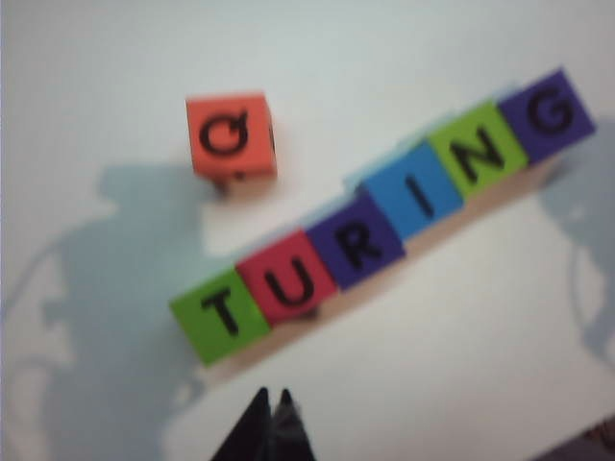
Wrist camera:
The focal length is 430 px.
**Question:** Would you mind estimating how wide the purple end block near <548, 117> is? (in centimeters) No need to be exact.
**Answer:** 5 centimeters

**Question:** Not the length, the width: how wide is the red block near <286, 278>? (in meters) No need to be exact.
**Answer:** I'd put it at 0.05 meters.

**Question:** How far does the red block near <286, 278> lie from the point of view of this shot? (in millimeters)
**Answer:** Roughly 282 millimeters.

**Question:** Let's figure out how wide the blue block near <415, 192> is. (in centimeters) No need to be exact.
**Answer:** I'd put it at 5 centimeters.

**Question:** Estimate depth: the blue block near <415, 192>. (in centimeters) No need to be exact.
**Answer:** Somewhere near 28 centimeters.

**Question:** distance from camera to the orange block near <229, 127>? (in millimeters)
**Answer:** Its depth is about 283 millimeters.

